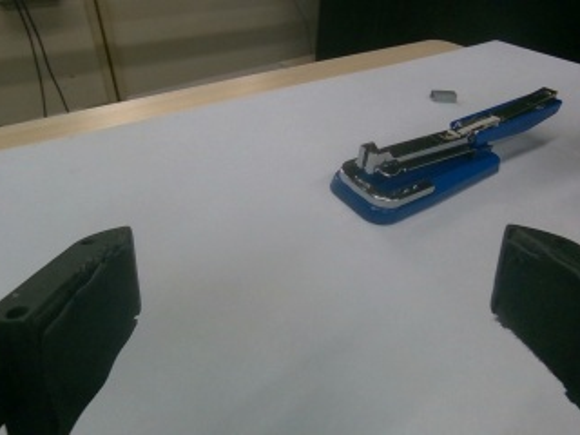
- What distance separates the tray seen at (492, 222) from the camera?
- I don't see any tray in this image.
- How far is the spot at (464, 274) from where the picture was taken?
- In camera coordinates, the spot at (464, 274) has a depth of 22.5 cm.
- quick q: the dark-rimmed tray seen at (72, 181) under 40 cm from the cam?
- I can't tell, because I don't see any dark-rimmed tray.
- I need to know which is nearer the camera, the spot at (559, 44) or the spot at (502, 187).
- Checking the spot at (559, 44) against the spot at (502, 187), the one with less depth is the spot at (502, 187).
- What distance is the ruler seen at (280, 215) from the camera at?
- The camera can't see the ruler from here.
